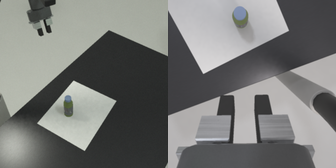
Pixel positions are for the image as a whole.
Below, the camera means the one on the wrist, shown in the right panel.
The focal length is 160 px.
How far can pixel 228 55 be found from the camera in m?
0.522

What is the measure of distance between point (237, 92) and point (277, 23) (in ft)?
3.353

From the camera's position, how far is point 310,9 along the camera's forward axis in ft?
1.653

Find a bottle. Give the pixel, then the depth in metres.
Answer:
[240, 17], 0.386 metres

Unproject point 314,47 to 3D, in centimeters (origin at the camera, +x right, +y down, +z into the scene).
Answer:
(19.8, -11.7, 52.9)

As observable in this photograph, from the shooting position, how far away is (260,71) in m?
0.538

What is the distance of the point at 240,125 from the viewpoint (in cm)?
154.3

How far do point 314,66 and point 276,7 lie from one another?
1067 mm

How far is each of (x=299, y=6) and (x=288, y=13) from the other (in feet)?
0.120

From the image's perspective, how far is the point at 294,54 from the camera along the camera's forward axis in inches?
20.90

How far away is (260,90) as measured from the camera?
1476 mm

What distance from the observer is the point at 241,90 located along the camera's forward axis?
4.819ft

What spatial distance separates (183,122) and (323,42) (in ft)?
4.629

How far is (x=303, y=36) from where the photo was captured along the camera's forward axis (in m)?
0.520

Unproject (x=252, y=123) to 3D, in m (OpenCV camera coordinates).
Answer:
(0.001, 0.376, 1.543)
